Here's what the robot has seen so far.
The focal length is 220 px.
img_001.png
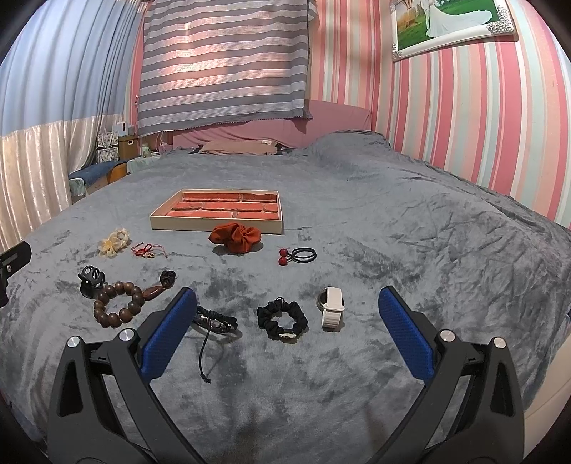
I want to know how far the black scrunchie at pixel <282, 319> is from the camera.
11.3 inches
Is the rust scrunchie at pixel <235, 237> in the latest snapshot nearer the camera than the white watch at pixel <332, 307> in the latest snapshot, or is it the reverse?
The white watch
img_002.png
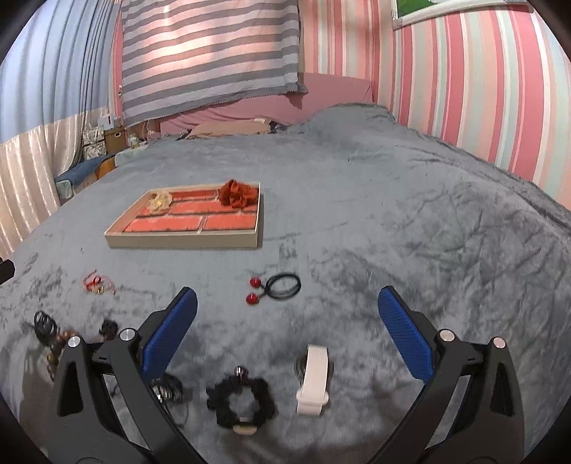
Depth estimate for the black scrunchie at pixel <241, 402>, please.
6.6 inches
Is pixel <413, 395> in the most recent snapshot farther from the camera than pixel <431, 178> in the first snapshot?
No
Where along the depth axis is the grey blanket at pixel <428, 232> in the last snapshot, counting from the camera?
14.3 inches
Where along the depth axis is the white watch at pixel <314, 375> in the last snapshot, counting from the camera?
6.7 inches
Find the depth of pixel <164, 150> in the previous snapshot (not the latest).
76.3 inches
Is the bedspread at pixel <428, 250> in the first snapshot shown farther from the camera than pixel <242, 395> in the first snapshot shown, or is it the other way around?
The bedspread at pixel <428, 250> in the first snapshot shown
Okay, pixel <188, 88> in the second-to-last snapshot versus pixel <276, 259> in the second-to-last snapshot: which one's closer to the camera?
Pixel <276, 259> in the second-to-last snapshot
